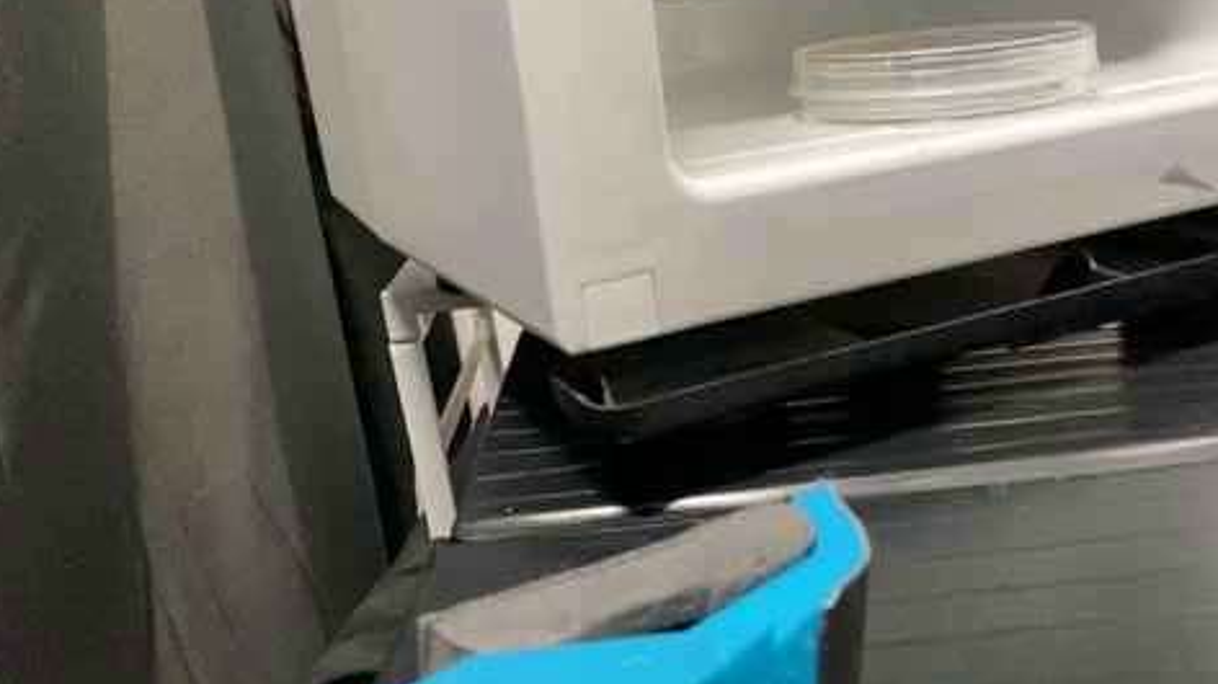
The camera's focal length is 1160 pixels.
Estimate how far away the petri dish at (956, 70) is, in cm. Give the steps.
Physical size ~ 9.0 cm
Opposite edges: (792, 87), (1098, 59)
Size in pixels = sqrt((1098 - 792)**2 + (87 - 59)**2) = 307 px
Depth = focal length * physical size / size in pixels = 1160 * 9.0 / 307 = 34.0 cm
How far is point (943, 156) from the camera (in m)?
0.31
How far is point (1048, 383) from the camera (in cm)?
32.0
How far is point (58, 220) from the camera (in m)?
0.68
